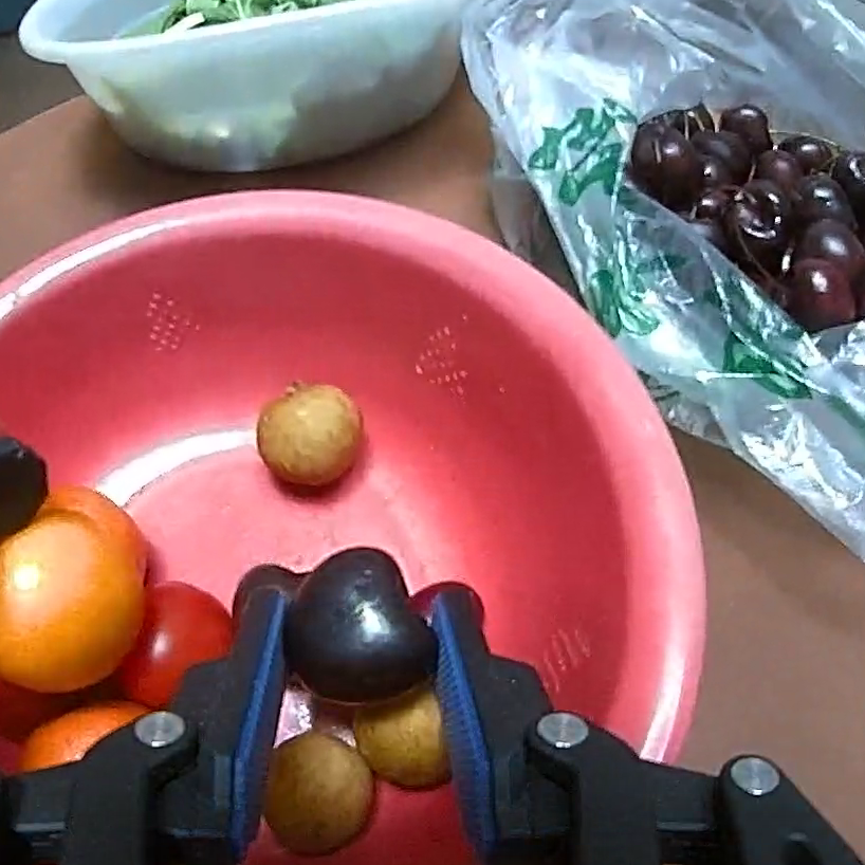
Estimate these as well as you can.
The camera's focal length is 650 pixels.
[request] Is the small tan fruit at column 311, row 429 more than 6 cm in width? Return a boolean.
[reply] false
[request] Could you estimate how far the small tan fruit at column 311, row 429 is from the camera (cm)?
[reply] 16.4 cm
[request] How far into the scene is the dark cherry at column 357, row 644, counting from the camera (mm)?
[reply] 109 mm
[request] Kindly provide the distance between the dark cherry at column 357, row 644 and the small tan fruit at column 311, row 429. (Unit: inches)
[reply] 2.7 in
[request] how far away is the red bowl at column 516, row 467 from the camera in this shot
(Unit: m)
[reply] 0.148 m
